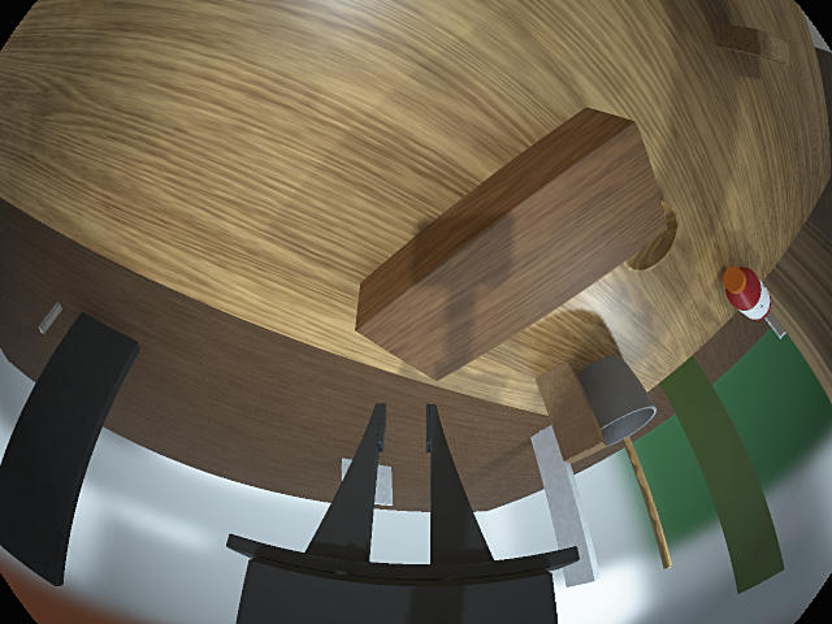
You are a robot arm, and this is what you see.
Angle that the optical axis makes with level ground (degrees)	48
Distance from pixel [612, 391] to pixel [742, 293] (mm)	211
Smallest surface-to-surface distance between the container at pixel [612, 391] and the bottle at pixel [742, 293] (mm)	159
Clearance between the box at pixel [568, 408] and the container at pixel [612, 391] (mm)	8
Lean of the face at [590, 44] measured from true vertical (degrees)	90
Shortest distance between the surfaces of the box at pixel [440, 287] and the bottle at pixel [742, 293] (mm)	208
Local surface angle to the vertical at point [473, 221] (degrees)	0
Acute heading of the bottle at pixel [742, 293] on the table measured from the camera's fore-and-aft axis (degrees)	69
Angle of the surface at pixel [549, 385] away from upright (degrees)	0
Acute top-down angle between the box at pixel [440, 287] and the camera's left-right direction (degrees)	42
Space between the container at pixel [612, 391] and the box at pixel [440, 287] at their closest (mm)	180
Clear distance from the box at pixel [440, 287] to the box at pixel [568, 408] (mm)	147
